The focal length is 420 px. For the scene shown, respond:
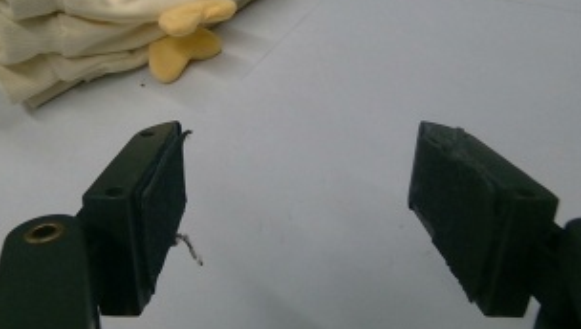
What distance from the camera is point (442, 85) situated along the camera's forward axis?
22.7cm

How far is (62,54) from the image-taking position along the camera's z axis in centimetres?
23.1

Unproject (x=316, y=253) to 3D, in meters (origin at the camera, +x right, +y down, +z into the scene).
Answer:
(0.010, 0.036, 0.172)

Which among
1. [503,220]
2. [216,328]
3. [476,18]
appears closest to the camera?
[503,220]

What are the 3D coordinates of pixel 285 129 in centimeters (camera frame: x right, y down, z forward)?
(-0.3, -1.8, 21.5)

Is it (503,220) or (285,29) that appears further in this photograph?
(285,29)

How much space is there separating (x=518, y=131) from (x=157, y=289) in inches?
7.04

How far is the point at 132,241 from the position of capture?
7.1cm

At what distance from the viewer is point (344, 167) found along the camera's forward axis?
0.647ft

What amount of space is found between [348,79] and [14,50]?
0.611ft

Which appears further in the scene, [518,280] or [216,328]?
[216,328]

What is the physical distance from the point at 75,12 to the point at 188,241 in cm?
14.8

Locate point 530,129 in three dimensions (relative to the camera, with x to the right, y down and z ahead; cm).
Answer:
(11.4, -1.7, 20.3)

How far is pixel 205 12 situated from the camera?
23.8 centimetres

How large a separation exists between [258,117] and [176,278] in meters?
0.093

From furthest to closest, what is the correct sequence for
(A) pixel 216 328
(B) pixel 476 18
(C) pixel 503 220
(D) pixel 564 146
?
(B) pixel 476 18
(D) pixel 564 146
(A) pixel 216 328
(C) pixel 503 220

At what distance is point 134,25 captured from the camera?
0.238 metres

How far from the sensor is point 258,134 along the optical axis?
0.214 m

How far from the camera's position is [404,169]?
0.194 m

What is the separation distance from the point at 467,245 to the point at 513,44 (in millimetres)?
204

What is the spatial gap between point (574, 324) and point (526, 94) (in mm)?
179

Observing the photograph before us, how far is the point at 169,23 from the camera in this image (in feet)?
0.755

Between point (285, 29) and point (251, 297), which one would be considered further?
point (285, 29)
